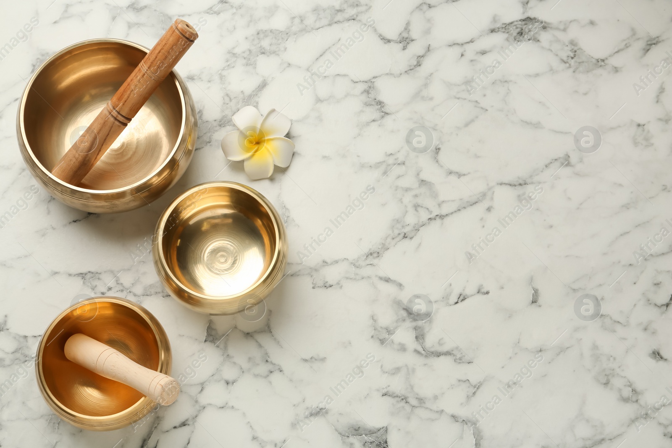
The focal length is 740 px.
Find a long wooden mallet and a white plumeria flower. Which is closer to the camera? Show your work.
Long wooden mallet: pixel (125, 103), depth ≈ 63.4 cm
White plumeria flower: pixel (258, 142), depth ≈ 70.5 cm
Comparison: 63.4 < 70.5
Closer to the camera: long wooden mallet
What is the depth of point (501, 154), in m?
0.73
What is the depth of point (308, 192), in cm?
71.7
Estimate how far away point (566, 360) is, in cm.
71.4
